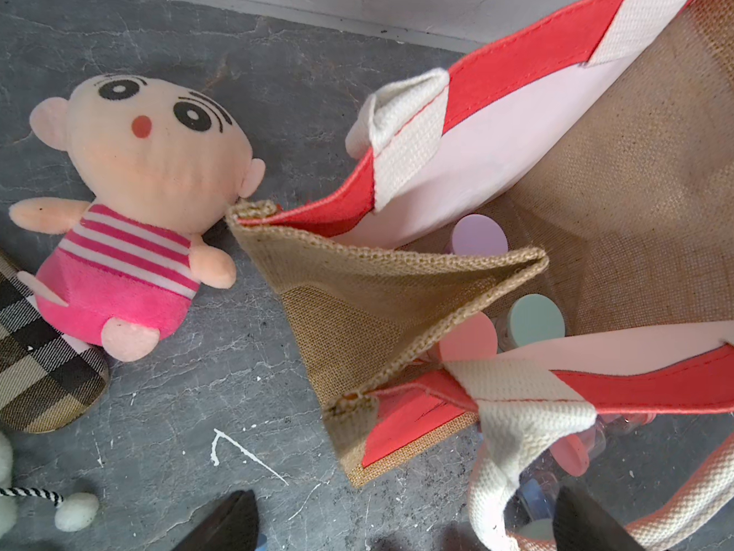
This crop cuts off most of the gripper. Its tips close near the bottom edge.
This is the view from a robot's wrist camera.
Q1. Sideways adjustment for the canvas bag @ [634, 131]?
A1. 14.2 cm right

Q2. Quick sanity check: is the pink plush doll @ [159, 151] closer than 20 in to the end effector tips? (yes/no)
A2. yes

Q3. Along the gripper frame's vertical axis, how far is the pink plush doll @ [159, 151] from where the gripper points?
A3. 6.4 cm up

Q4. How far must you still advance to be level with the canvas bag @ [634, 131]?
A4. 18.8 cm

